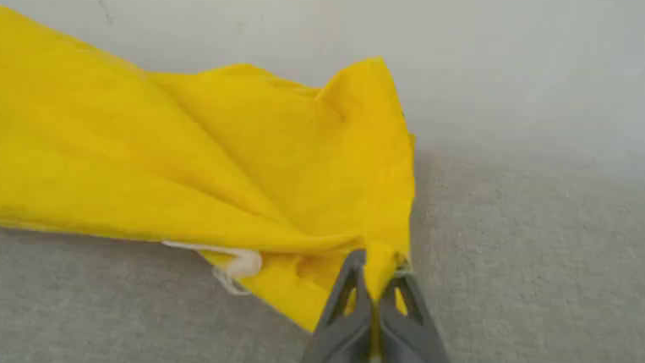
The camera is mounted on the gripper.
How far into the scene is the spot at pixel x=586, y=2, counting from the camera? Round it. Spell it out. Twenty-three centimetres.
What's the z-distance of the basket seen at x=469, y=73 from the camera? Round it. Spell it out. Can't see any basket.
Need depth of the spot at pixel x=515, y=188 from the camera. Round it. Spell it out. Eighteen centimetres.
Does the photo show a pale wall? Yes.
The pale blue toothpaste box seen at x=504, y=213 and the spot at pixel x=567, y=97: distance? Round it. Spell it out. Not in this picture.
